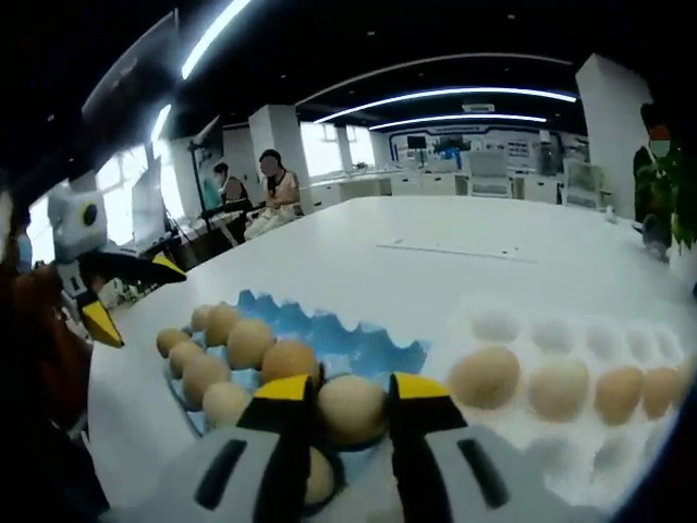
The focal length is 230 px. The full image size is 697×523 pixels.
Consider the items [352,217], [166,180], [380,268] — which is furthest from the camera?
[166,180]

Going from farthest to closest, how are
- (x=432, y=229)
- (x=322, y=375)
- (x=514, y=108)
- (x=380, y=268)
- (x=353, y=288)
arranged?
(x=514, y=108) → (x=432, y=229) → (x=380, y=268) → (x=353, y=288) → (x=322, y=375)

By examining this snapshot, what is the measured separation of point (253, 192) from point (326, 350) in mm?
5245

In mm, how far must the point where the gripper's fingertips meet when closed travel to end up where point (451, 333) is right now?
67

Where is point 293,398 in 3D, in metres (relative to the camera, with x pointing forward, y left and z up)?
(0.078, 0.023, -0.051)

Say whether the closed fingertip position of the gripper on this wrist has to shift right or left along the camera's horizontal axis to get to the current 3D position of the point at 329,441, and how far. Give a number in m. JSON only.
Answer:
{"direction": "left", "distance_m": 0.022}

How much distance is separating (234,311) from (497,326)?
22.3 cm

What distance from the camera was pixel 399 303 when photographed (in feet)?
0.846

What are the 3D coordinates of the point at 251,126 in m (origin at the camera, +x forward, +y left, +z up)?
(3.746, 2.084, 2.959)

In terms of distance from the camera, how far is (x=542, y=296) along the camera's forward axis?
0.201 metres

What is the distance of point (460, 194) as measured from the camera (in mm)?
2283

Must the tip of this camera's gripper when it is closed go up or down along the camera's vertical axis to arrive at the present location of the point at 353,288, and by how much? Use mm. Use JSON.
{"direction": "up", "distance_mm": 30}

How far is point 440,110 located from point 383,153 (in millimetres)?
2144

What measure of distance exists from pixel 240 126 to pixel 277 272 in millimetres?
5415

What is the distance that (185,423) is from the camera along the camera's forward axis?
0.416 feet

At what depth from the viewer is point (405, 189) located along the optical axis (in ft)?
8.220

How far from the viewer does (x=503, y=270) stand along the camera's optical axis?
27.3cm

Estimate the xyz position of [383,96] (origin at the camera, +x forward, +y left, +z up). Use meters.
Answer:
(3.908, -0.704, 3.769)

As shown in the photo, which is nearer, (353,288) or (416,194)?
(353,288)

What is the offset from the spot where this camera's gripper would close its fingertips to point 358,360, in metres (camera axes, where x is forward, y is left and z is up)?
(0.031, 0.006, -0.011)

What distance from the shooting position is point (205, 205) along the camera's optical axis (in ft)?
4.909

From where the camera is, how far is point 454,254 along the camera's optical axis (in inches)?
13.67

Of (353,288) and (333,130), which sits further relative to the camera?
(333,130)

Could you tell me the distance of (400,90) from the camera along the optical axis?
366.1 centimetres

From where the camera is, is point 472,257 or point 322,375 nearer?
point 322,375

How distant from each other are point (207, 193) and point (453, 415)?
1963 mm

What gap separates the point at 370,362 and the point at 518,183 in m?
2.600
